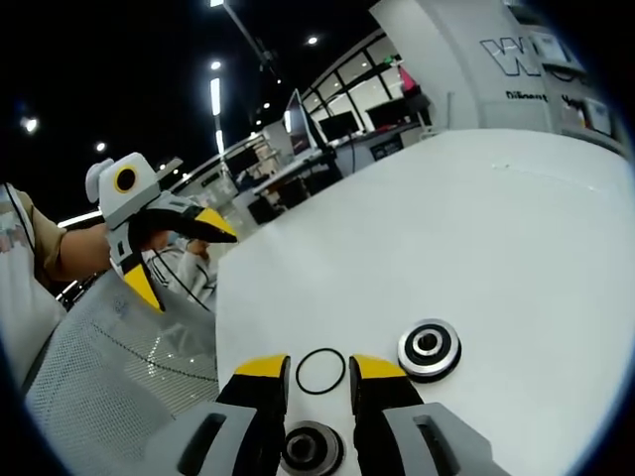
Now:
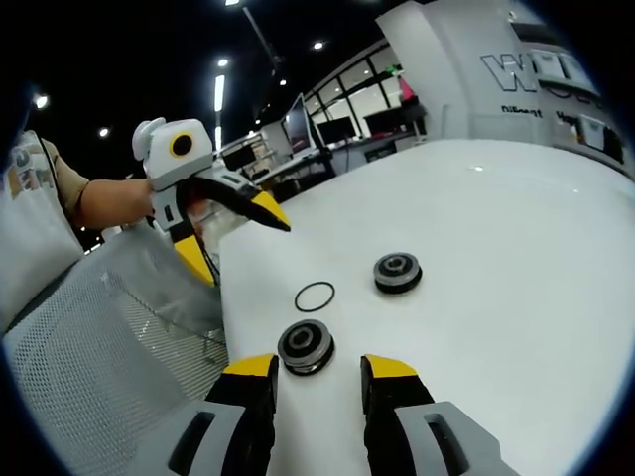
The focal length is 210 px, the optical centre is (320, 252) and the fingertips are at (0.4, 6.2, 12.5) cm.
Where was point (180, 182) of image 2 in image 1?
[131, 217]
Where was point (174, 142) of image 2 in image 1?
[117, 178]
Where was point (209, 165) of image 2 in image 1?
[157, 195]
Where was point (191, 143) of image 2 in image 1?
[134, 176]
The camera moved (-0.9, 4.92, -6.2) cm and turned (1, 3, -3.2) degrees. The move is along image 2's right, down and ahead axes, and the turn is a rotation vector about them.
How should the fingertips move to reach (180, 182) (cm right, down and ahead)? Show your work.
Same point in image 1: (131, 217)
Lens distortion: too large to triangulate
Estimated depth ≈ 18.3 cm
Right of the camera ≈ -15.3 cm
Down from the camera ≈ -7.6 cm
From the fingertips = (right, down, depth) - fingertips = (-15.3, -7.6, 18.3) - (0.4, 6.2, 12.5) = (-15.7, -13.8, 5.8) cm
Between the fingers? no
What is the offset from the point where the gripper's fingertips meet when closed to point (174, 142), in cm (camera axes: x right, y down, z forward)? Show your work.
Same point in image 1: (117, 178)
Lens distortion: too large to triangulate
Estimated depth ≈ 14.8 cm
Right of the camera ≈ -14.3 cm
Down from the camera ≈ -10.8 cm
From the fingertips = (right, down, depth) - fingertips = (-14.3, -10.8, 14.8) - (0.4, 6.2, 12.5) = (-14.7, -17.0, 2.3) cm
Between the fingers? no
